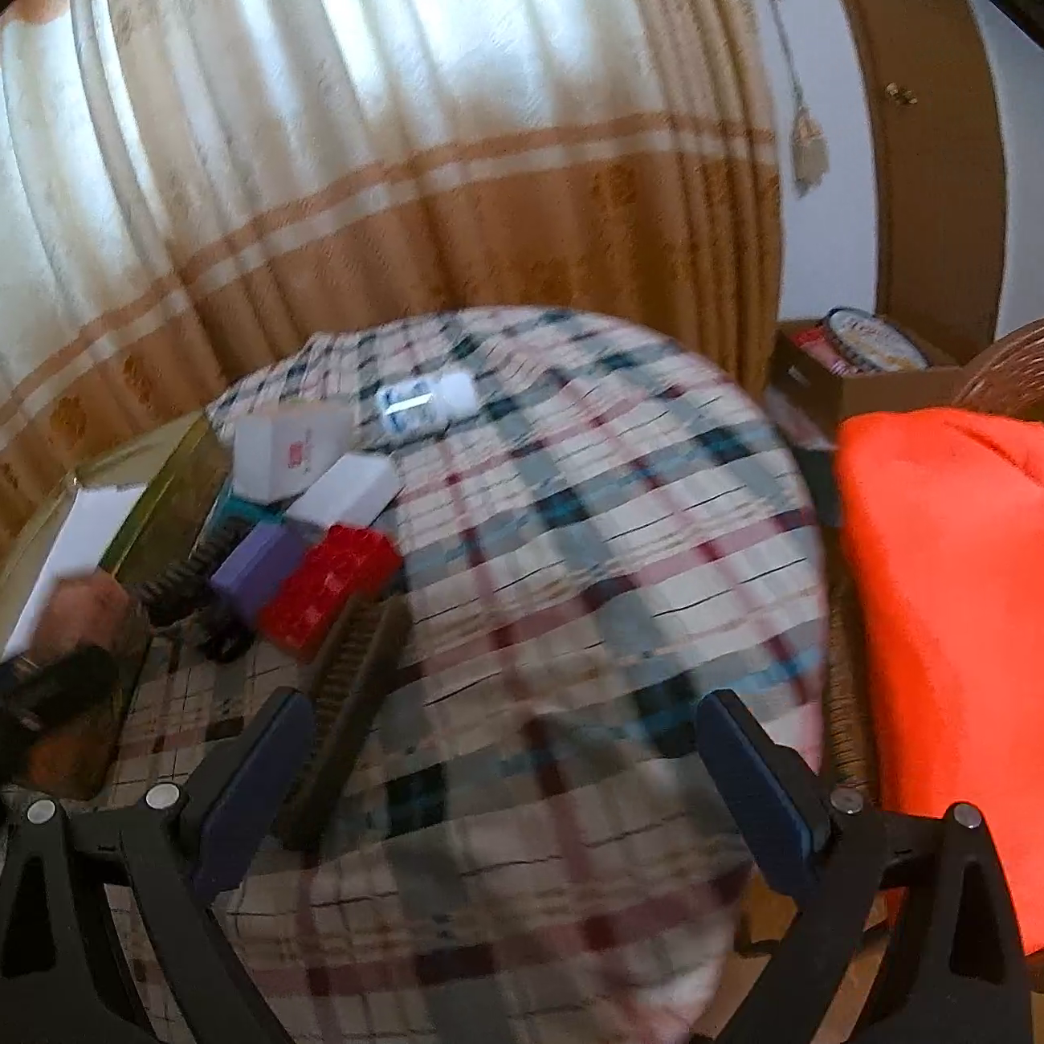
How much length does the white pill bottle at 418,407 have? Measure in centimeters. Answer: 5.7cm
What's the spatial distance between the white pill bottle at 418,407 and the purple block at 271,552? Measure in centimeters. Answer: 12.3cm
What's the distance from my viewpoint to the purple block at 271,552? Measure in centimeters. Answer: 18.9cm
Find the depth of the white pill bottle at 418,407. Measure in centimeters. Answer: 26.7cm
